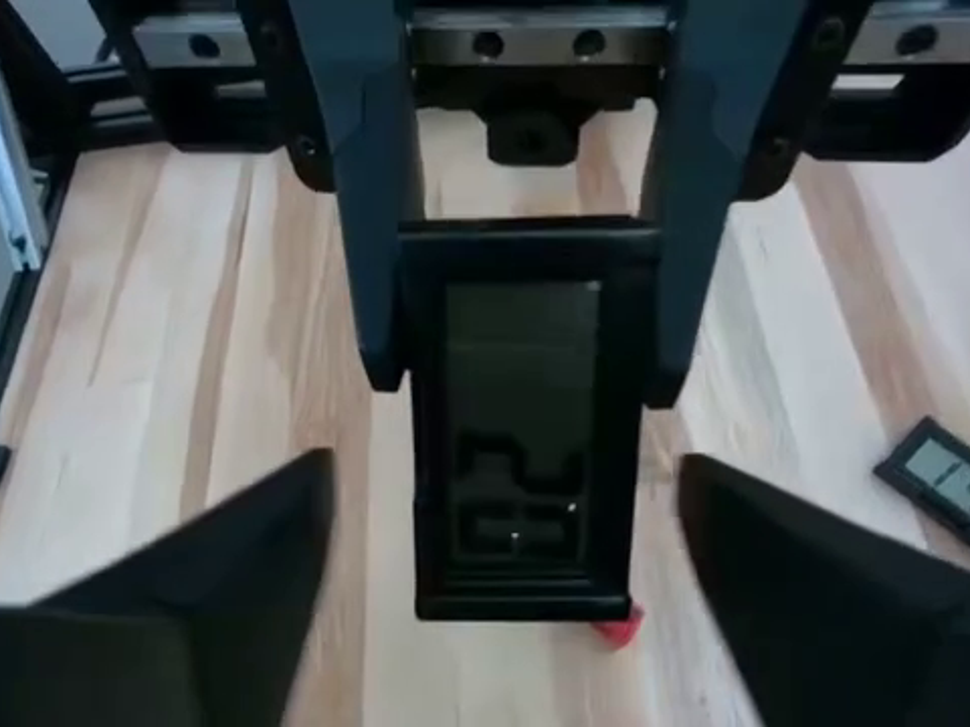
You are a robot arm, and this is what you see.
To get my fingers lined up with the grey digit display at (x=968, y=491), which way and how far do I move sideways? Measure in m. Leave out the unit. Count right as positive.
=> 0.228
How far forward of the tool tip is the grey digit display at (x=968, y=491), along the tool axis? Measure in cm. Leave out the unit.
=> 16.2
